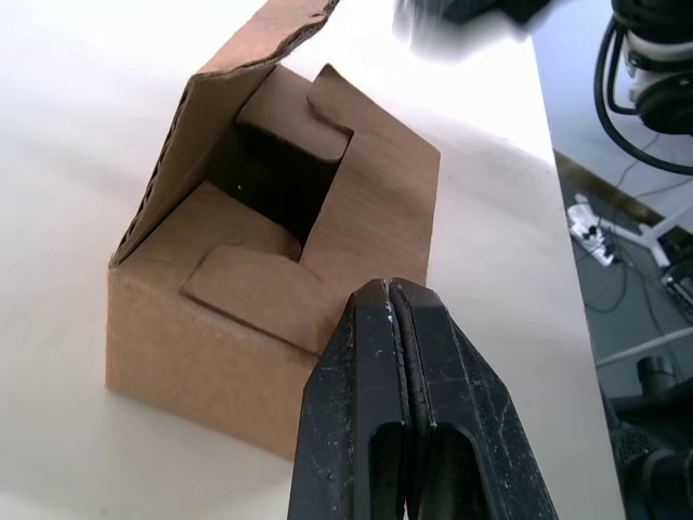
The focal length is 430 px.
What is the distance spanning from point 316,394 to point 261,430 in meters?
0.058

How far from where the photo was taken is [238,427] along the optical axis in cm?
11.5

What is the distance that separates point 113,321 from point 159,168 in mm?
40

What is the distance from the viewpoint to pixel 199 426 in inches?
4.63

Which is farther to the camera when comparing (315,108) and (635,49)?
(635,49)

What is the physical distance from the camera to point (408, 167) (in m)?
0.151

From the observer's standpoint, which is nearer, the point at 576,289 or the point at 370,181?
the point at 370,181

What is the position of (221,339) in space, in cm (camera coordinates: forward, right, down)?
(9.2, -2.7, 1.7)

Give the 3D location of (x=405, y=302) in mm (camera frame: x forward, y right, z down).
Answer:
(77, 11, 8)

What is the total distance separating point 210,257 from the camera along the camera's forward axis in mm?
99

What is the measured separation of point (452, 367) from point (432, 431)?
0.011 m

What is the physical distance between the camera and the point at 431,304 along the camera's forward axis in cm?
7.5

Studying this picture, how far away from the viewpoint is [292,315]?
3.71 inches

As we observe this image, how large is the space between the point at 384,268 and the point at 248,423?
0.054 m

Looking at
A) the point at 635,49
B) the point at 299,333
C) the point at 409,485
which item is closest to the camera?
the point at 409,485

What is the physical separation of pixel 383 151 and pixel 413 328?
3.64 inches

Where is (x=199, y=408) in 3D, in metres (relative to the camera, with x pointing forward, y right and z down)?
(0.114, -0.039, 0.040)

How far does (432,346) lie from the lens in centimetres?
6.6

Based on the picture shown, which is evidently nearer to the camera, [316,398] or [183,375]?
[316,398]

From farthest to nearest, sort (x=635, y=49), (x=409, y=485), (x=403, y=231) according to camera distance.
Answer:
1. (x=635, y=49)
2. (x=403, y=231)
3. (x=409, y=485)

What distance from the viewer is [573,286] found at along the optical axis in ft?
0.897

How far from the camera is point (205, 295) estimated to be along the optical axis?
0.092 metres

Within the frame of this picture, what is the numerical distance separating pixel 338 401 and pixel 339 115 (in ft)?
0.358
